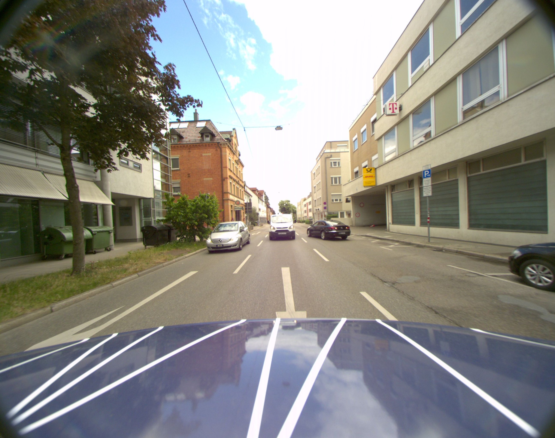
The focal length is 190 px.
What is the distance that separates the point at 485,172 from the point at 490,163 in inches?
16.6

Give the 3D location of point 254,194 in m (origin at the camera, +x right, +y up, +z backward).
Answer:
(-7.97, 8.69, -63.68)

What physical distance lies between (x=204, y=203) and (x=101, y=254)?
606 centimetres

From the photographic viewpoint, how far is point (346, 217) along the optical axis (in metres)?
30.7

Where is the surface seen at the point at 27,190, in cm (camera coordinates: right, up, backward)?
(-977, 121, -759)

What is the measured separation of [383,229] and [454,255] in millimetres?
13182

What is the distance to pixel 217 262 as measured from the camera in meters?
8.18

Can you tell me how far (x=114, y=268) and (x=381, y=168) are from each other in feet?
59.9

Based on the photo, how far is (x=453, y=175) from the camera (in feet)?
34.8

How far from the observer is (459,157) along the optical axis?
9.14 meters

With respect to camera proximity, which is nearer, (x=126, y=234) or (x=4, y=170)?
(x=4, y=170)

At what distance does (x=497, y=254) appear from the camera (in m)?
7.33

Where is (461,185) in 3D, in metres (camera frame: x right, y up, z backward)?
(9.48, 1.87, -10.12)

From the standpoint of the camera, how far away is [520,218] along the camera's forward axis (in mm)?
7838

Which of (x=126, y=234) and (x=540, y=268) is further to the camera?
(x=126, y=234)

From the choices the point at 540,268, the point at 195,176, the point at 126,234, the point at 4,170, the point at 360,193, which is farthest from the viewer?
the point at 195,176

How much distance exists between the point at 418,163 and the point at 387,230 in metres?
7.46

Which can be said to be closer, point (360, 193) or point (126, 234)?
point (126, 234)

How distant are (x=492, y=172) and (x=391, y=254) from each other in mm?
7117

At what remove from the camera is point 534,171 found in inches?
282

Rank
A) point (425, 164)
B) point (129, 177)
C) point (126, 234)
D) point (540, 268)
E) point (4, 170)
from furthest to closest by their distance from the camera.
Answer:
1. point (126, 234)
2. point (129, 177)
3. point (425, 164)
4. point (4, 170)
5. point (540, 268)

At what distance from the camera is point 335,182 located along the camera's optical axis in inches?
1397

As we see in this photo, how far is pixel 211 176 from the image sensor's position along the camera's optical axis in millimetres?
24663
